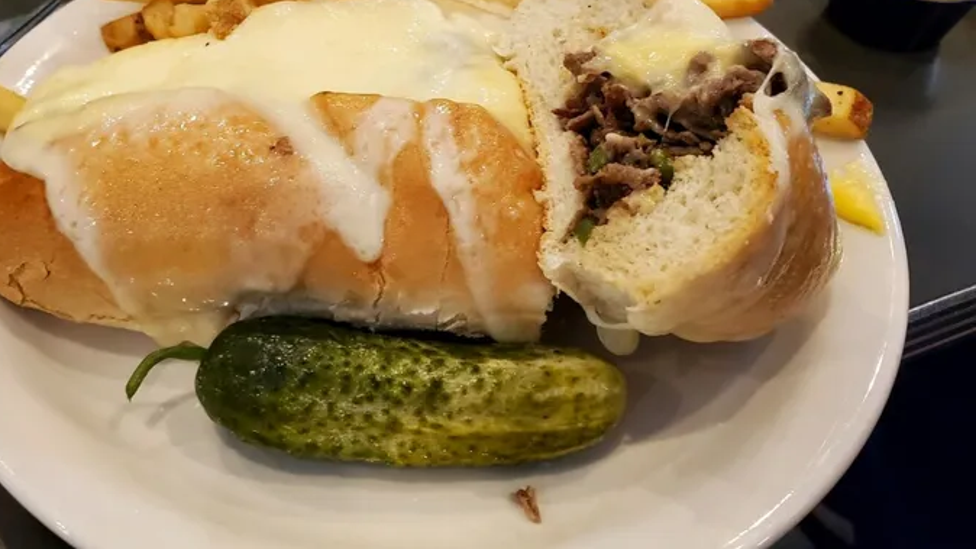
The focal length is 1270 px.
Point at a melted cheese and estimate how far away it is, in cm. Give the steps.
Location: (285, 93)
Edge pixels: (16, 119), (507, 71)
Size in pixels = √((507 - 16)² + (119 - 71)²) = 493 px
Physical size ≈ 15.4 cm
Distance = focal length · physical size / size in pixels = 1270 · 15.4 / 493 = 39.7 cm
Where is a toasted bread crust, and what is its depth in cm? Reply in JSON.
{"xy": [238, 194], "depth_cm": 36.7}
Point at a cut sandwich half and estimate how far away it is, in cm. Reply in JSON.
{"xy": [669, 155], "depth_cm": 37.4}
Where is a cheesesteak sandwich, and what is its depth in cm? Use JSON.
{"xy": [425, 173], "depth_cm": 37.3}
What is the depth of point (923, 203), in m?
0.433
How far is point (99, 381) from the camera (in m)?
0.368
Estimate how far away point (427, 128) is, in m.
0.377
